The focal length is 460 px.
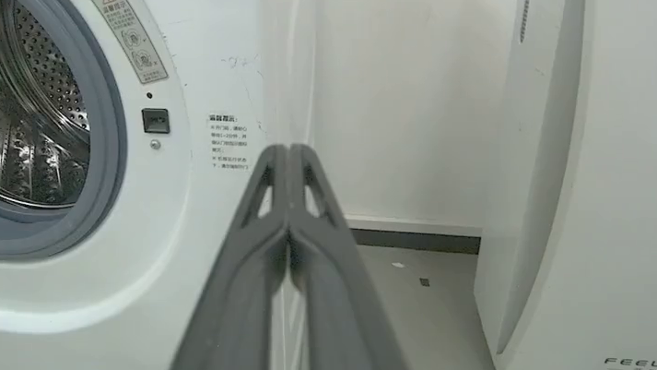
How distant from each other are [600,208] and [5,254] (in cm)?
64.6

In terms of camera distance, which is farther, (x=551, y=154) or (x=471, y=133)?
(x=471, y=133)

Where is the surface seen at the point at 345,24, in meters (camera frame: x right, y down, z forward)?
(0.030, -0.292, 0.808)

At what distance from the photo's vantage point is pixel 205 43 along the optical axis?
0.318 meters

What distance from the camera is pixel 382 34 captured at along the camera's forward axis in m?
0.812

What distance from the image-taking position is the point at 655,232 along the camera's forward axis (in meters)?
0.542

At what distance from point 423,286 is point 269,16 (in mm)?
722

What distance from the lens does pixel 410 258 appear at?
100.5 centimetres

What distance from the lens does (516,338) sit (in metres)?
0.667

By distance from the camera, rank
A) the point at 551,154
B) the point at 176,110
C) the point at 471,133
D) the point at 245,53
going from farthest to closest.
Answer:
1. the point at 471,133
2. the point at 551,154
3. the point at 176,110
4. the point at 245,53

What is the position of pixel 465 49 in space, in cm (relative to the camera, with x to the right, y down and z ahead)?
(24.2, -24.1, 81.2)

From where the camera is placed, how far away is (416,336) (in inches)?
32.29

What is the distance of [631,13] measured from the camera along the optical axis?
1.437 feet

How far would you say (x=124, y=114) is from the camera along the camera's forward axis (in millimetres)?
376

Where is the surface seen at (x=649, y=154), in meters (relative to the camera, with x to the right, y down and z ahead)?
(0.329, -0.033, 0.497)

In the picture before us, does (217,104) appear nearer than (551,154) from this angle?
Yes

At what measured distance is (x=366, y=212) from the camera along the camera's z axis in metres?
0.995

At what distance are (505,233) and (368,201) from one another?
34.1 centimetres

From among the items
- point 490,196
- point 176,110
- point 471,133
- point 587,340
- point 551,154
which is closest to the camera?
point 176,110

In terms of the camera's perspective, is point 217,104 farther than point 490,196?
No

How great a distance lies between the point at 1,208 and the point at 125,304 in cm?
22.9

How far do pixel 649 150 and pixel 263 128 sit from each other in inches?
15.99

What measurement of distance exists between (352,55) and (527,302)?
485 mm
